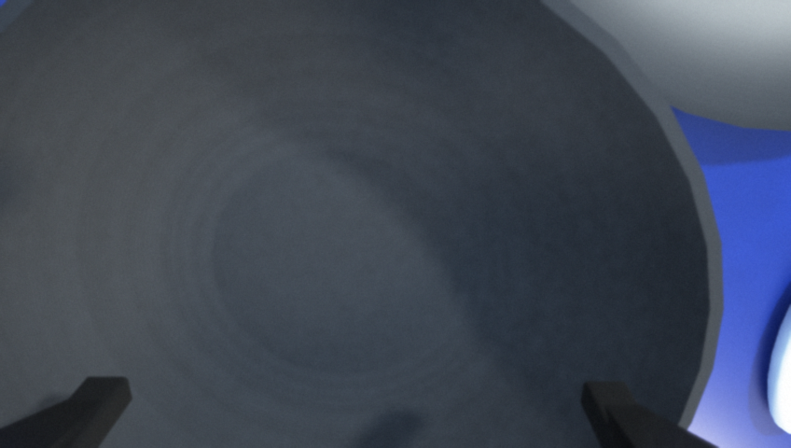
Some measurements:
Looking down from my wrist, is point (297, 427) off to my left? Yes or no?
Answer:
yes
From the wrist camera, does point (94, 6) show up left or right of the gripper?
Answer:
left
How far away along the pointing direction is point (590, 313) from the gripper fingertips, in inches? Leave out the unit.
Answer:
1.2
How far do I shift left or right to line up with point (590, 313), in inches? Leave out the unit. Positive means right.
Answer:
2.6
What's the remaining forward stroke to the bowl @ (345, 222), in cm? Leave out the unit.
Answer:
5.0
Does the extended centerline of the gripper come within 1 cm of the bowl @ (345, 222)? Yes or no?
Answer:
no
